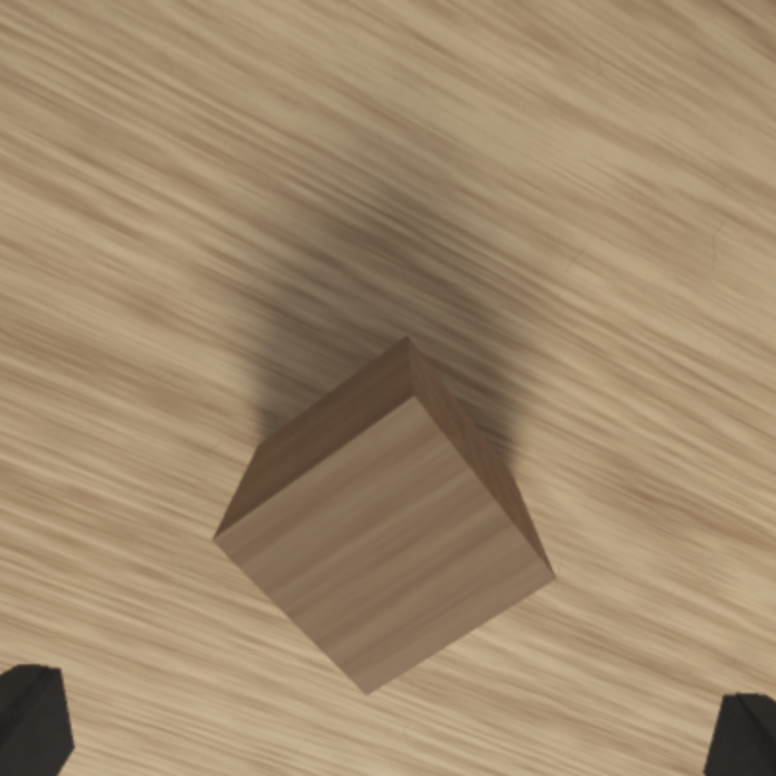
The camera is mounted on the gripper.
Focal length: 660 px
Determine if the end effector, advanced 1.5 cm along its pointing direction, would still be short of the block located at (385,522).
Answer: Yes.
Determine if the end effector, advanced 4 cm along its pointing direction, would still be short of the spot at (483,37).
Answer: Yes.
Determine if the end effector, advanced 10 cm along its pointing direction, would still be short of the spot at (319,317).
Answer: No.
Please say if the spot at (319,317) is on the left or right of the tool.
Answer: left
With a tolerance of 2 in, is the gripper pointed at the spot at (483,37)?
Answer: No.
